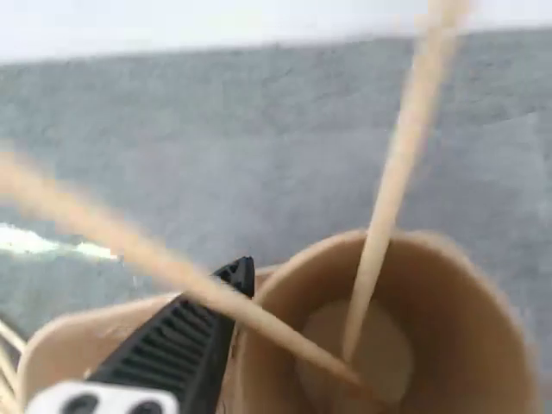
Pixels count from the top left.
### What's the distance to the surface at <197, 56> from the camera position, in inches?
Roughly 14.6 inches from the viewpoint.

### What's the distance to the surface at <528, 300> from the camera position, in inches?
Roughly 11.1 inches from the viewpoint.

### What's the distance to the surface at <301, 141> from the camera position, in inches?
Roughly 13.2 inches from the viewpoint.

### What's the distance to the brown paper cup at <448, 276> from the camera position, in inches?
Roughly 4.4 inches from the viewpoint.

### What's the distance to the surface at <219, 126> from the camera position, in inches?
Roughly 13.6 inches from the viewpoint.

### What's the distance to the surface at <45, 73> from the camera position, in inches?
Roughly 14.7 inches from the viewpoint.

